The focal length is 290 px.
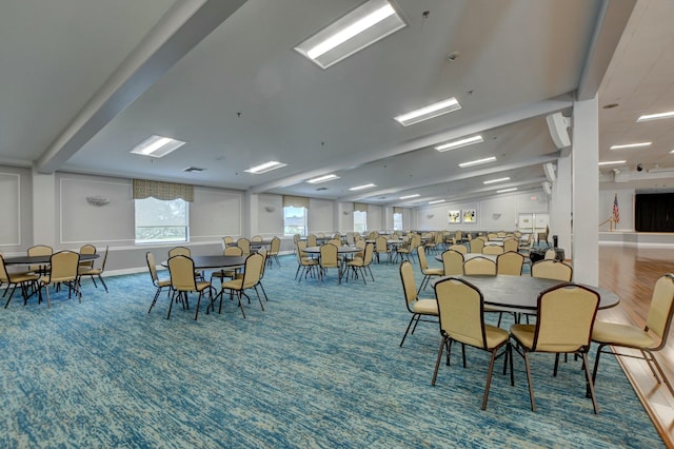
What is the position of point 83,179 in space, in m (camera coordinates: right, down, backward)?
(-5.93, -1.05, -6.70)

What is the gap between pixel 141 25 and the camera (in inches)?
88.2

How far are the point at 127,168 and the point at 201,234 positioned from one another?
9.79 ft

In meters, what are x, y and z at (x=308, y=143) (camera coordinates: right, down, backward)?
(-0.57, -1.59, -5.63)

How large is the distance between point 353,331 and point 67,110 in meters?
4.46

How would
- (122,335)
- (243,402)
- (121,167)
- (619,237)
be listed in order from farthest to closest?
(619,237)
(121,167)
(122,335)
(243,402)

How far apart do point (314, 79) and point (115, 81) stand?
1.99 metres

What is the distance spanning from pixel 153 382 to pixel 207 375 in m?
0.39

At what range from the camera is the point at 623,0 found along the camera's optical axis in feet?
7.16

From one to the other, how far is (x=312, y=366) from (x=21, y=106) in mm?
4572

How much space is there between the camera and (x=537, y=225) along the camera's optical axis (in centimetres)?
1565

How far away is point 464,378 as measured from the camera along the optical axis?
2188mm

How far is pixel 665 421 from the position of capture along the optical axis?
169cm

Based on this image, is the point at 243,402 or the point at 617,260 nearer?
the point at 243,402

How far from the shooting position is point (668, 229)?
13617 mm

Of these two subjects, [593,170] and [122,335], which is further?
[593,170]

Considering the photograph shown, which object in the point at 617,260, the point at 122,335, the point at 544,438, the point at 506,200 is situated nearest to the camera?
the point at 544,438

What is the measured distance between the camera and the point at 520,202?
16.1m

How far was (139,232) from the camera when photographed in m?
7.76

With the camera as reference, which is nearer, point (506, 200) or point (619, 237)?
point (619, 237)

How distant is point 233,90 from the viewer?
11.0 feet

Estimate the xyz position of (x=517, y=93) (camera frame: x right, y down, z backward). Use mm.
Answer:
(2557, -1857, -4051)

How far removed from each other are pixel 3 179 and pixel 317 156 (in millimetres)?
6293
